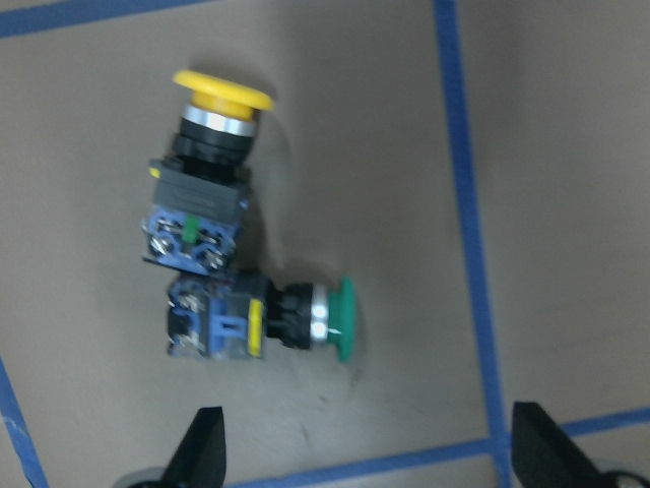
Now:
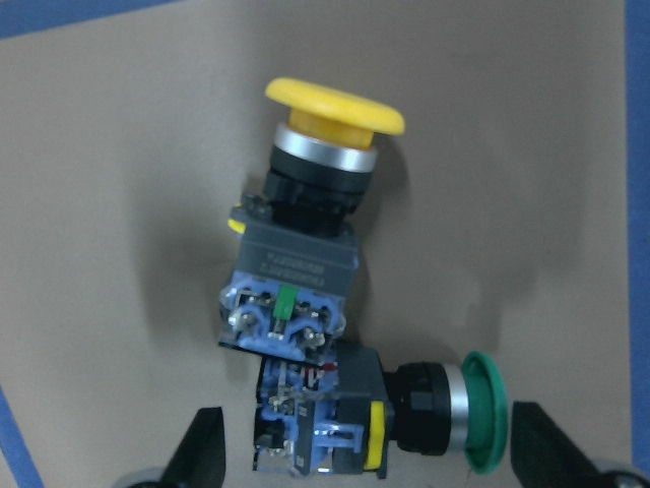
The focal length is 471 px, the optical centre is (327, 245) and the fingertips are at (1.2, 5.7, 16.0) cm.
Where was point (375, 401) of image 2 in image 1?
[253, 299]
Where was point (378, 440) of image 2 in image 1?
[256, 328]
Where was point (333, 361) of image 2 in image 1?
[232, 279]
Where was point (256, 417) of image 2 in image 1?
[170, 313]
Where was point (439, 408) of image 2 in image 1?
[303, 307]
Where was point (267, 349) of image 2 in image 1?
[179, 265]
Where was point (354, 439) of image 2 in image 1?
[240, 329]
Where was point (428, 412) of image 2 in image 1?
[294, 310]
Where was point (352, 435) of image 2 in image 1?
[239, 326]
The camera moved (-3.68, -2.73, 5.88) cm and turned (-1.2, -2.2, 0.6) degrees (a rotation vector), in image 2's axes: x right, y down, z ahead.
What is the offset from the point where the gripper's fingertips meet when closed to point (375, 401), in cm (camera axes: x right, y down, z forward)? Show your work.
Match in image 1: (253, 299)
Lens distortion: small
With the camera's turn undone = (253, 299) rotated by (1.2, 2.2, -0.6) degrees = (272, 289)
Parallax in y = 289 - 401 = -112 px
Pixels from centre = 289 - 245 = 44 px
Depth = (focal length · move down - pixels from centre · move ahead) / parallax = (471 · (-2.73) - 44 · 5.88) / (-112) = (-1285.83 - 258.72) / (-112) = -1544.55 / (-112) = 13.8 cm
Right of the camera = (x - centre x) · depth / focal length = (375 - 327) · 13.8 / 471 = 1.4 cm
Down from the camera = (y - centre y) · depth / focal length = (401 - 245) · 13.8 / 471 = 4.6 cm
Offset = (right, down, depth) - fingertips = (1.4, 4.6, 13.8) - (1.2, 5.7, 16.0) = (0.2, -1.1, -2.2) cm
Would closing now pinch that exact spot? maybe
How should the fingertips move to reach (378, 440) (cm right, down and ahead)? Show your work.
Match in image 1: (256, 328)
Lens distortion: small
With the camera's turn undone = (256, 328) rotated by (1.2, 2.2, -0.6) degrees = (275, 318)
Parallax in y = 318 - 440 = -122 px
Pixels from centre = 318 - 245 = 73 px
Depth = (focal length · move down - pixels from centre · move ahead) / parallax = (471 · (-2.73) - 73 · 5.88) / (-122) = (-1285.83 - 429.24) / (-122) = -1715.07 / (-122) = 14.1 cm
Right of the camera = (x - centre x) · depth / focal length = (378 - 327) · 14.1 / 471 = 1.5 cm
Down from the camera = (y - centre y) · depth / focal length = (440 - 245) · 14.1 / 471 = 5.8 cm
Offset = (right, down, depth) - fingertips = (1.5, 5.8, 14.1) - (1.2, 5.7, 16.0) = (0.3, 0.1, -1.9) cm
Would closing now pinch that exact spot? yes
